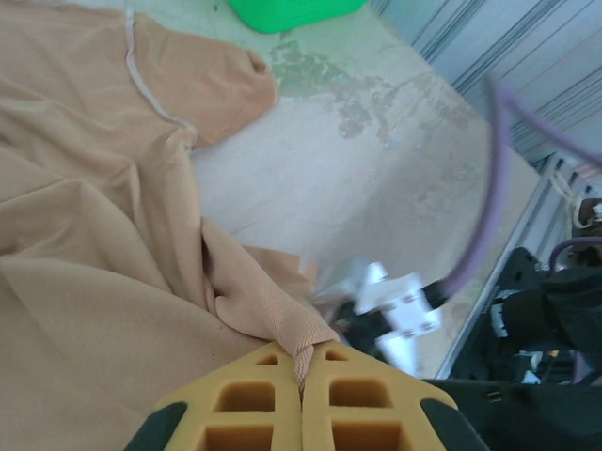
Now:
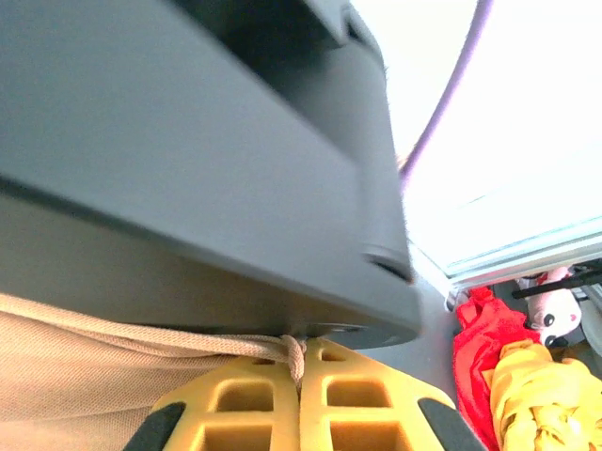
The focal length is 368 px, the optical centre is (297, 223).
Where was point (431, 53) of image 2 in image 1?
out of view
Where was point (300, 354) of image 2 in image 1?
moved
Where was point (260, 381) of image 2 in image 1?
moved
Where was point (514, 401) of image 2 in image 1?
out of view
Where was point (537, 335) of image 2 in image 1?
out of view
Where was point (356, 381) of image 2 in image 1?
moved
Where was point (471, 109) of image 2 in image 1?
out of view
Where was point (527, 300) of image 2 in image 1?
out of view
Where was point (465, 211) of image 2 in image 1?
out of view
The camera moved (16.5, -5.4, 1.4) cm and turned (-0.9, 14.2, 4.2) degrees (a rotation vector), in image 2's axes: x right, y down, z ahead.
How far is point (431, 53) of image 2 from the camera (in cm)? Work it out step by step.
Match in image 1: out of view, so can't triangulate
Depth ≈ 44.4 cm
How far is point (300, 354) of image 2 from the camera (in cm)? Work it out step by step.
Match in image 1: it moved, so can't triangulate
Depth ≈ 7.9 cm
